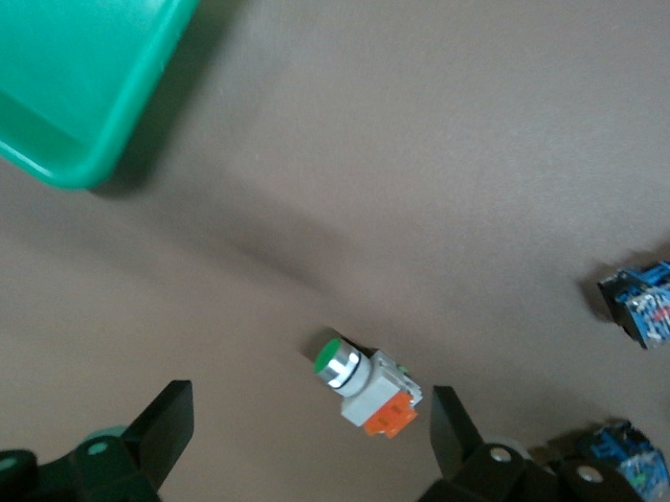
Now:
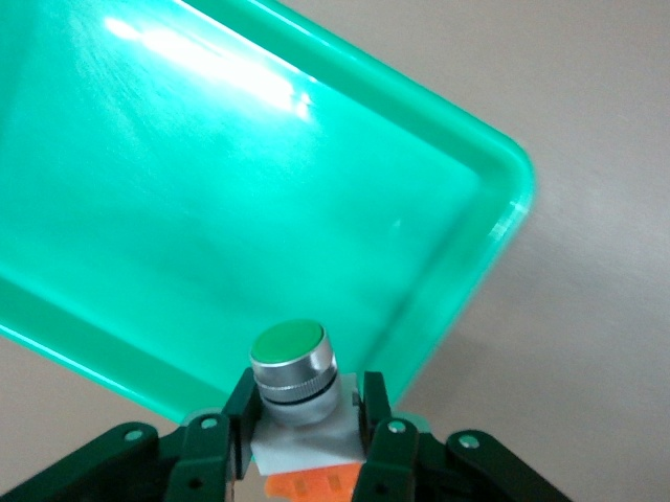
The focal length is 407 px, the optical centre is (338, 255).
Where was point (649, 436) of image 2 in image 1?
[511, 177]
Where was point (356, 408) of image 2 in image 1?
moved
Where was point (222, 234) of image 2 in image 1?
out of view
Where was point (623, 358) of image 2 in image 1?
[484, 51]
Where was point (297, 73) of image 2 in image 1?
out of view
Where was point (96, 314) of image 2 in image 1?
out of view
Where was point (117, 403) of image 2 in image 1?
out of view
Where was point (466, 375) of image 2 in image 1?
[281, 61]
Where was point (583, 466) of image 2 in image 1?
[429, 217]
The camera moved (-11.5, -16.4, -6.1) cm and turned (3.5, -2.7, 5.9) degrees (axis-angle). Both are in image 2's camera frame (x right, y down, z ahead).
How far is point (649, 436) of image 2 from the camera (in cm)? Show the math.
Same point in image 1: (511, 177)
Lens distortion: small
With the camera's turn undone = (511, 177) rotated by (-3.5, 2.7, -5.9) degrees = (524, 183)
Disparity in y = 183 - 436 = -253 px
Pixels from centre = 183 - 255 = -72 px
Depth = (focal length * move down - pixels from centre * move ahead) / disparity = (407 * (-16.4) - (-72) * (-6.1)) / (-253) = (-6674.8 - 439.2) / (-253) = -7114 / (-253) = 28.1 cm
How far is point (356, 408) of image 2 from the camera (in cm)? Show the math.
Same point in image 1: it moved, so can't triangulate
Depth: about 14.2 cm
